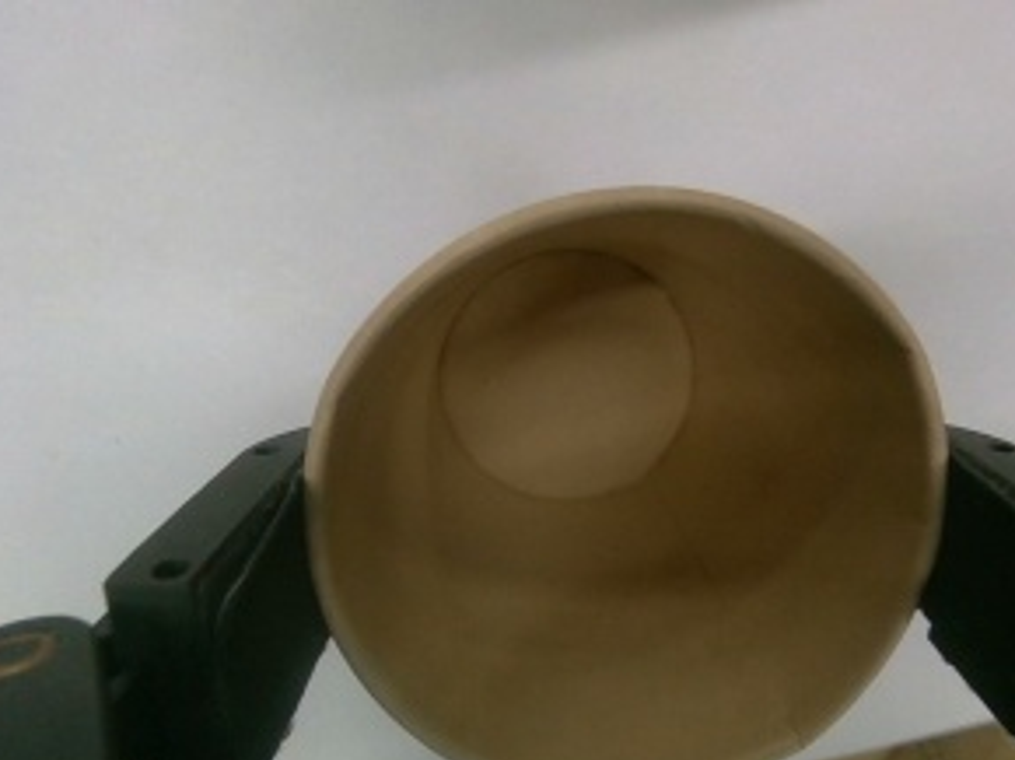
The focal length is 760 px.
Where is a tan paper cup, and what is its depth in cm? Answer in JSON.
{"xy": [628, 446], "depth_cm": 16.6}
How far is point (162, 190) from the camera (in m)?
0.168
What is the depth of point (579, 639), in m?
0.109
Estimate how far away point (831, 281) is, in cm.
7.8
